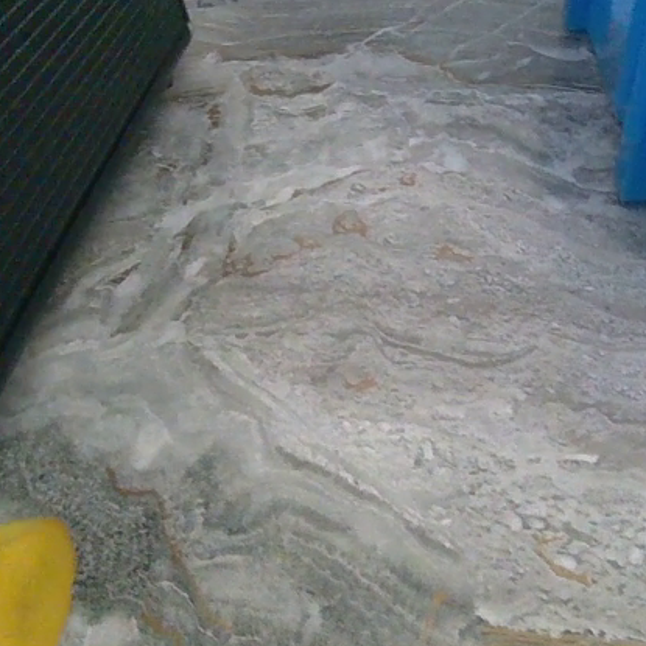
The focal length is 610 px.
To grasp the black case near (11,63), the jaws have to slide left.
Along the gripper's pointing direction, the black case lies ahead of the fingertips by 14.1 cm.
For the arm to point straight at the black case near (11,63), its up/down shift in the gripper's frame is 6.3 cm up.
